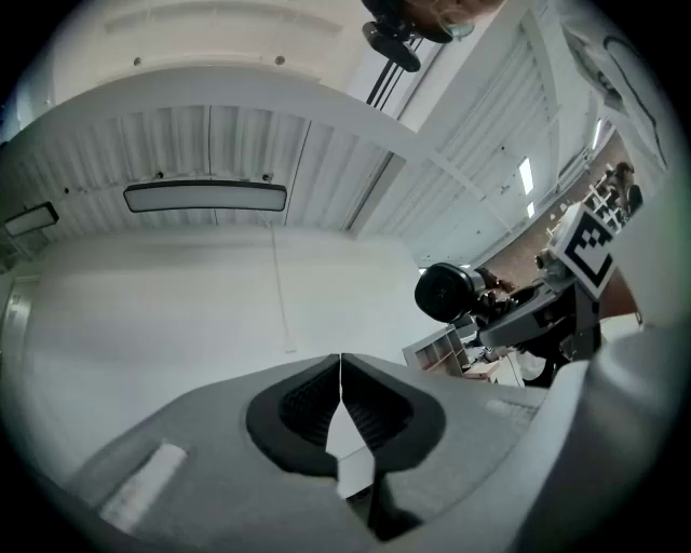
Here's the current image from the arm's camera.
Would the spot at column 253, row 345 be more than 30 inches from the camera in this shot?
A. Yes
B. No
A
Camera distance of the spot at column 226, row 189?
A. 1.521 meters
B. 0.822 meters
B
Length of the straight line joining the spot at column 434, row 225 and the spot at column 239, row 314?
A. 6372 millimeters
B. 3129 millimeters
B
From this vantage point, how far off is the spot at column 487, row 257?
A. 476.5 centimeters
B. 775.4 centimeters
A
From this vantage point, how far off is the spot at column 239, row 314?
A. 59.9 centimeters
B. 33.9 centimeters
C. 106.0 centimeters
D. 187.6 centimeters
C
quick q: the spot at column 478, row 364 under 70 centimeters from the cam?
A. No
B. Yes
A
